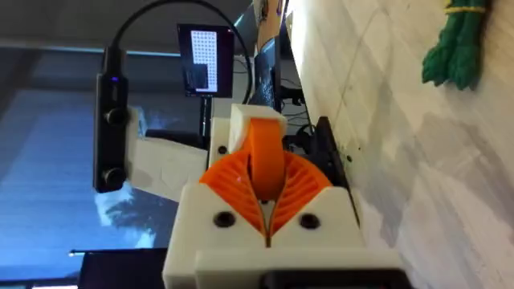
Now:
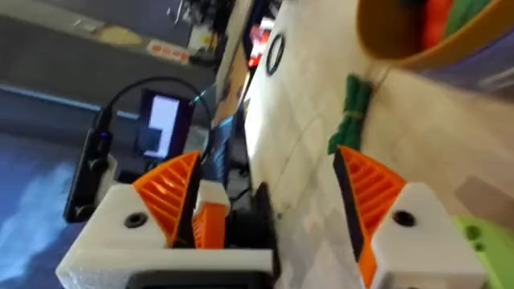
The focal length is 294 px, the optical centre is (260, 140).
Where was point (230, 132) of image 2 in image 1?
[275, 57]
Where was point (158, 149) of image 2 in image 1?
[208, 85]
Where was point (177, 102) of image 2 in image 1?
[214, 33]
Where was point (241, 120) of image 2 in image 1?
[286, 41]
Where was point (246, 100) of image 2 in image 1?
[288, 15]
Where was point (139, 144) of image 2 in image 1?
[188, 81]
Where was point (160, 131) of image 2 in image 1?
[205, 66]
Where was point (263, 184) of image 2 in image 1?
[323, 118]
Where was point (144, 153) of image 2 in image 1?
[196, 90]
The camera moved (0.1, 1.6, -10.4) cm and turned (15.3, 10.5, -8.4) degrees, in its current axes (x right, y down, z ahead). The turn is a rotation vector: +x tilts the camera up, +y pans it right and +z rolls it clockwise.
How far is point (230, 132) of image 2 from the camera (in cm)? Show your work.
Match in image 1: (275, 57)
Lens distortion: small
Corrected for the turn = (275, 57) rotated by (-15.3, -10.5, 8.4) degrees = (227, 136)
Parallax in y = 136 - 132 = 4 px, too small to triangulate
Estimated depth ≈ 90.1 cm
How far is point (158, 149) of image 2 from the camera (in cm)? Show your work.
Match in image 1: (208, 85)
Lens distortion: small
Corrected for the turn = (208, 85) rotated by (-15.3, -10.5, 8.4) degrees = (154, 152)
Parallax in x = 154 - 158 = -4 px, too small to triangulate
Estimated depth ≈ 212.5 cm
